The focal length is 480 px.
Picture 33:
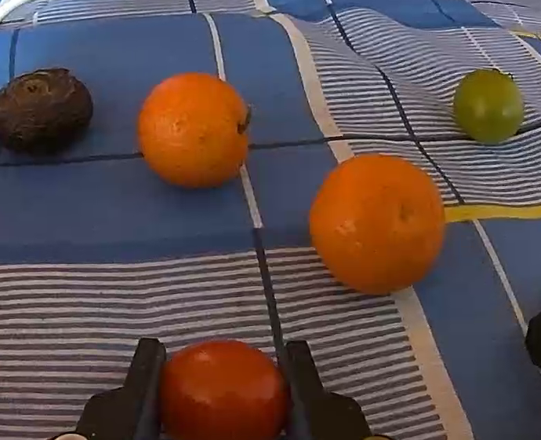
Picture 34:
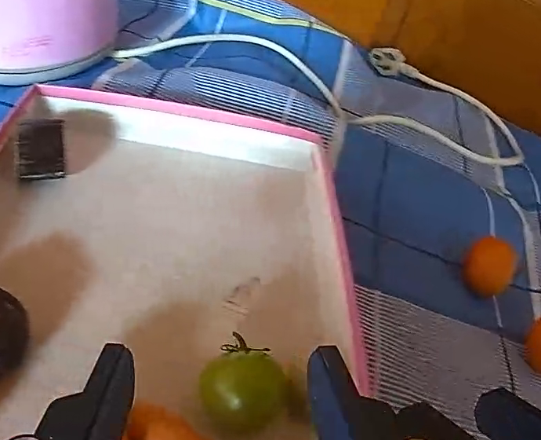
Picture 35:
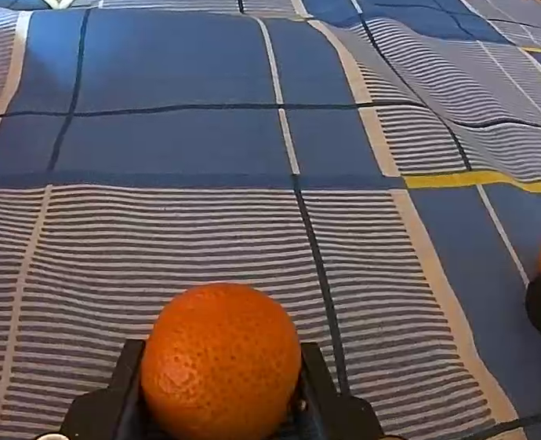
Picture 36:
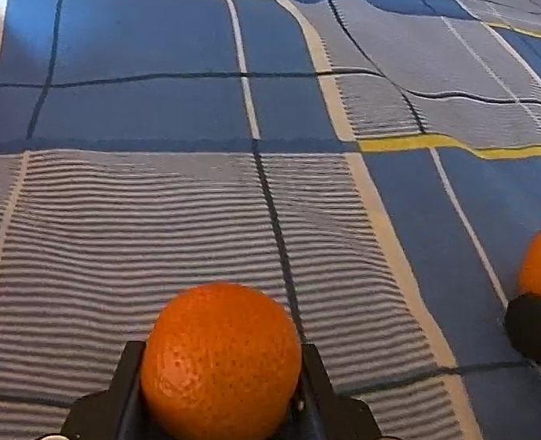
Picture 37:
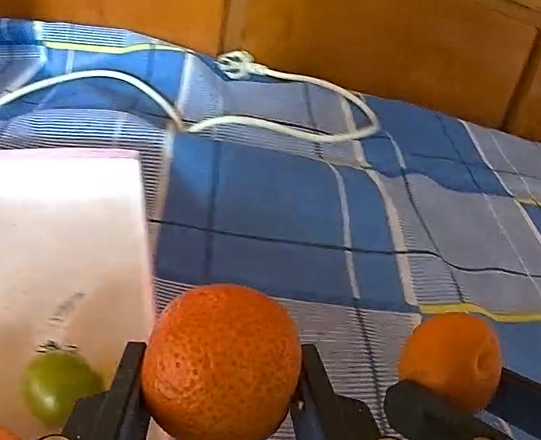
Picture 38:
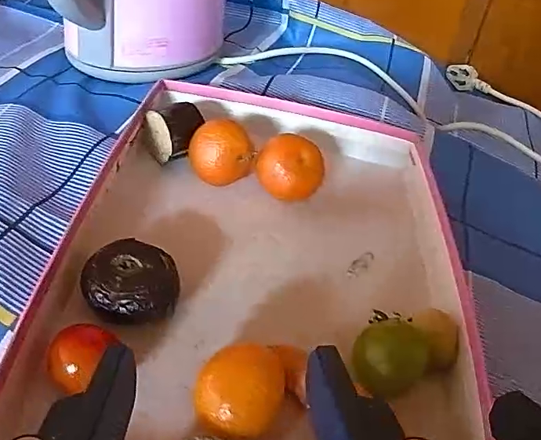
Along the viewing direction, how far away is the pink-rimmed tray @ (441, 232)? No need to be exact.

Looks like 26 centimeters.

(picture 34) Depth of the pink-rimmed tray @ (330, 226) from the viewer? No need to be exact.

I'd say 25 centimeters.

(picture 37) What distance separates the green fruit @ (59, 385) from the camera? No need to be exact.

17 centimeters, roughly.

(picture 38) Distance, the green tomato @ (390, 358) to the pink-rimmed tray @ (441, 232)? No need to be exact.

Close to 10 centimeters.

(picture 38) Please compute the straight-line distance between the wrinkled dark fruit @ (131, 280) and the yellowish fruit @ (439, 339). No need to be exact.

Just about 14 centimeters.

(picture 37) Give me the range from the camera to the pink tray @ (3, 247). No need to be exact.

About 26 centimeters.

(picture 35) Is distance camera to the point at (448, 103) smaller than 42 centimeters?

yes

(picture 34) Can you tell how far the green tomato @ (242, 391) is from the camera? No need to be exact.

Somewhere near 17 centimeters.

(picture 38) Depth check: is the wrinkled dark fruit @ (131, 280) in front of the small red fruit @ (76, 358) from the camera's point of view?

no

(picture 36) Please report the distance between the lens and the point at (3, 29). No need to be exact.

23 centimeters or so.

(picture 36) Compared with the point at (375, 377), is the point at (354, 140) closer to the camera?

no

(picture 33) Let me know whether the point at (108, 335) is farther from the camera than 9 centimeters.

yes

